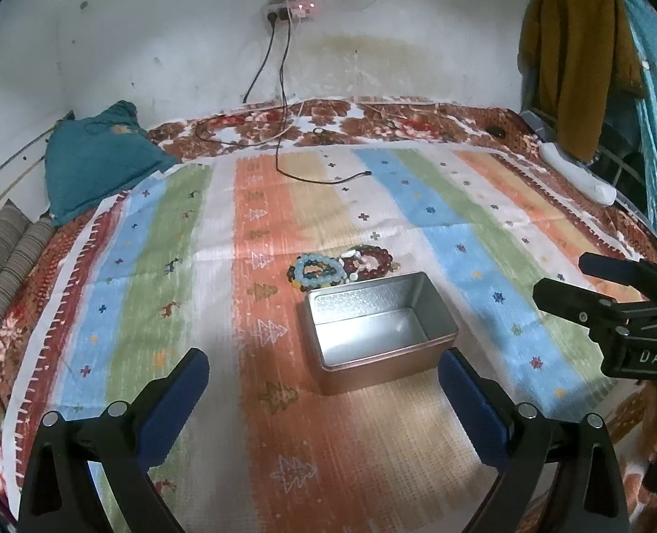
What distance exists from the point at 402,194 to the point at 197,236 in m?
0.414

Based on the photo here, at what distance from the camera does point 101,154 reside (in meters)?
0.580

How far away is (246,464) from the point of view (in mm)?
206

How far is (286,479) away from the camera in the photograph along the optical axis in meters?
0.200

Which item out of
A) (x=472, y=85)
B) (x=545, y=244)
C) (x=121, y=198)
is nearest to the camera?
(x=545, y=244)

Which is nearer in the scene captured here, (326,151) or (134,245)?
(134,245)

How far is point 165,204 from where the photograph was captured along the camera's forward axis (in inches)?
21.32

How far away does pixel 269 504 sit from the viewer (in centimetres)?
17.8

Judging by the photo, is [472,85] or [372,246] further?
[472,85]

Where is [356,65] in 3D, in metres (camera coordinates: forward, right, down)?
(0.885, 0.110, -0.776)

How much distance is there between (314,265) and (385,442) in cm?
26.1

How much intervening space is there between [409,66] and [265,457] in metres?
1.273

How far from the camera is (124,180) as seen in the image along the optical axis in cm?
59.6

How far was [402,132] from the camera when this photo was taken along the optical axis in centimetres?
87.4

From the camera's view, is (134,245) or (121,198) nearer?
(134,245)

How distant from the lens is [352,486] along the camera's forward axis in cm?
19.6

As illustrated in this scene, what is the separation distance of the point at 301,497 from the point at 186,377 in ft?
0.631

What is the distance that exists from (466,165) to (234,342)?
780 millimetres

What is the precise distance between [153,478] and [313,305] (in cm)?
26.0

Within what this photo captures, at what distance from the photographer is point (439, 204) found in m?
0.548

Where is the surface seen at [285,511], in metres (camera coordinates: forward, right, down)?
(0.175, -0.037, 0.214)

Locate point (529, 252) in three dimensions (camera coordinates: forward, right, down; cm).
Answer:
(45.4, 39.7, -3.1)

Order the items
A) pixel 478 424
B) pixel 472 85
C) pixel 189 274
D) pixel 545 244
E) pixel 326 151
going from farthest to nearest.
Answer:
pixel 472 85, pixel 326 151, pixel 545 244, pixel 189 274, pixel 478 424
